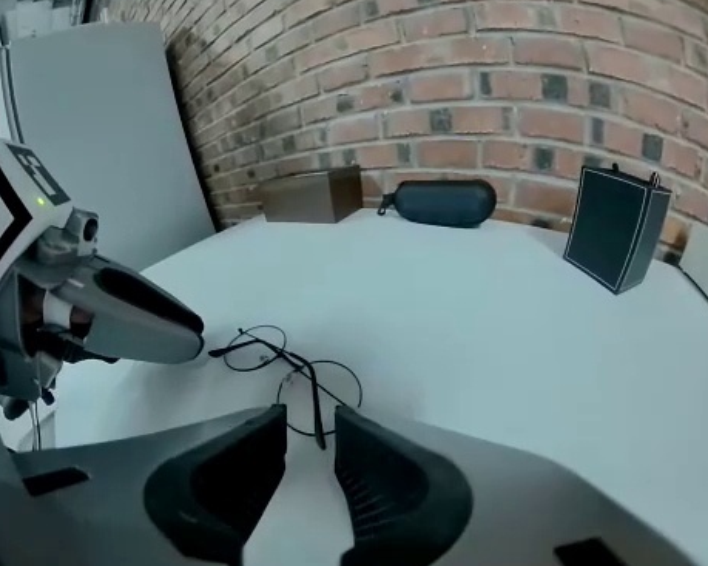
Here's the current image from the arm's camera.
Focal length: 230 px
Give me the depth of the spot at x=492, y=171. Estimated at 0.368 meters.
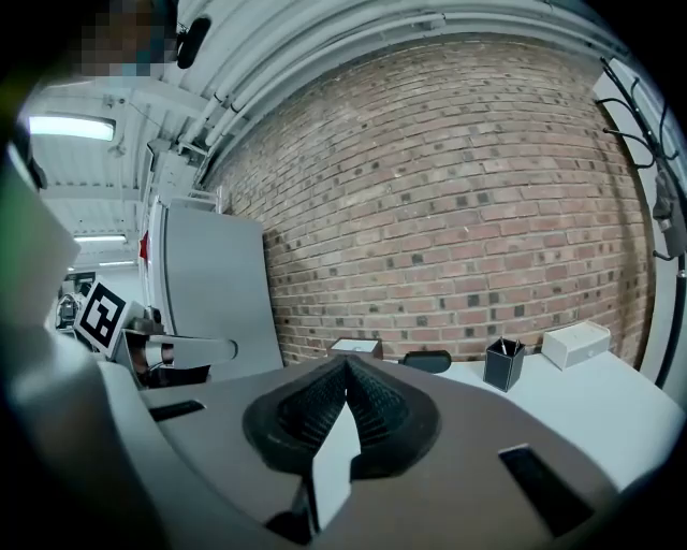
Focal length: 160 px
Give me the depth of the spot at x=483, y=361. Estimated at 0.445 meters.
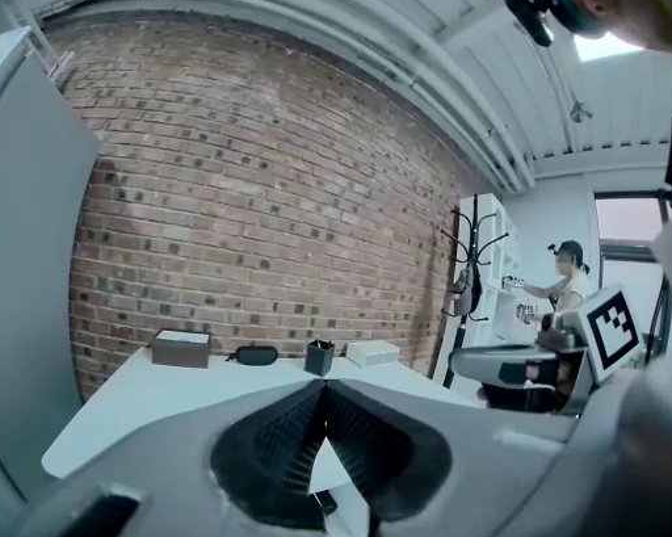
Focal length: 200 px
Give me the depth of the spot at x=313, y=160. Estimated at 0.873 meters.
